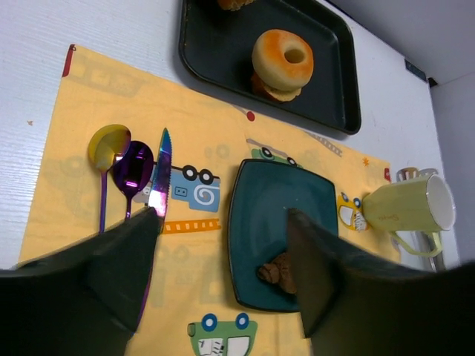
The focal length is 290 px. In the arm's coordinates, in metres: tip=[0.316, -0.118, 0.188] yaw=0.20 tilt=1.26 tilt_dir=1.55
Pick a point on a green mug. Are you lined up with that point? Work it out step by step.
Green mug: pixel (418, 204)
Going straight down, the gripper lands at: (129, 241)
Error right in the picture ≈ 0.363 m
Error up in the picture ≈ 0.064 m
Picture right, in the arm's axes = (cos(yaw), sin(yaw)) = (cos(0.20), sin(0.20)) = (0.980, 0.199)
Picture up, in the arm's axes = (-sin(yaw), cos(yaw)) = (-0.199, 0.980)
Move = error right × picture right + error up × picture up = 0.363 × (0.980, 0.199) + 0.064 × (-0.199, 0.980) = (0.343, 0.135) m
Target = tip + move = (0.316, -0.118) + (0.343, 0.135) = (0.659, 0.017) m
Length of the move = √(0.343² + 0.135²) = 0.369 m
Lined up (within 0.02 m)? 0.369 ≥ 0.02, so no
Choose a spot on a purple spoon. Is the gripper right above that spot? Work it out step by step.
Purple spoon: pixel (132, 170)
Going straight down, the gripper lands at: (129, 241)
Error right in the picture ≈ -0.010 m
Error up in the picture ≈ 0.065 m
Picture right, in the arm's axes = (cos(yaw), sin(yaw)) = (cos(0.20), sin(0.20)) = (0.980, 0.199)
Picture up, in the arm's axes = (-sin(yaw), cos(yaw)) = (-0.199, 0.980)
Move = error right × picture right + error up × picture up = -0.010 × (0.980, 0.199) + 0.065 × (-0.199, 0.980) = (-0.023, 0.062) m
Target = tip + move = (0.316, -0.118) + (-0.023, 0.062) = (0.293, -0.056) m
Length of the move = √((-0.023)² + 0.062²) = 0.066 m
Lined up (within 0.02 m)? 0.066 ≥ 0.02, so no
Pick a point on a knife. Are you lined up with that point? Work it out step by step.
Knife: pixel (160, 179)
Going straight down, the gripper lands at: (129, 241)
Error right in the picture ≈ 0.025 m
Error up in the picture ≈ 0.066 m
Picture right, in the arm's axes = (cos(yaw), sin(yaw)) = (cos(0.20), sin(0.20)) = (0.980, 0.199)
Picture up, in the arm's axes = (-sin(yaw), cos(yaw)) = (-0.199, 0.980)
Move = error right × picture right + error up × picture up = 0.025 × (0.980, 0.199) + 0.066 × (-0.199, 0.980) = (0.011, 0.070) m
Target = tip + move = (0.316, -0.118) + (0.011, 0.070) = (0.327, -0.048) m
Length of the move = √(0.011² + 0.070²) = 0.071 m
Lined up (within 0.02 m)? 0.071 ≥ 0.02, so no
